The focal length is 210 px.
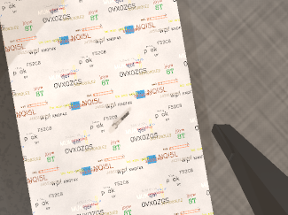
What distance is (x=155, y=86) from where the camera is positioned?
19.7 cm

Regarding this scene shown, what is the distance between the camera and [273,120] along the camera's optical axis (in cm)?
26.0

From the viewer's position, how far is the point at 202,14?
23.2cm

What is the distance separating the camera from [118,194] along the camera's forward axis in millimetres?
203

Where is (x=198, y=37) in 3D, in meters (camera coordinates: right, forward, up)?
(0.057, 0.235, 0.079)

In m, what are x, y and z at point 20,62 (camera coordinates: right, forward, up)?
(-0.112, 0.172, 0.041)

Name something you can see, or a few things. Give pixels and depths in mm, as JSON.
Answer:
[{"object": "bolt", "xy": [119, 120], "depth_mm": 191}, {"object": "book", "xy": [86, 90], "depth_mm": 186}]

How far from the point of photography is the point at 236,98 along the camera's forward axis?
250 millimetres

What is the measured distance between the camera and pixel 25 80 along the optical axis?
0.575 ft

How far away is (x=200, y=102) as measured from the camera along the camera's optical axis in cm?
24.4

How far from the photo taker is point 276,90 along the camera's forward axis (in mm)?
257
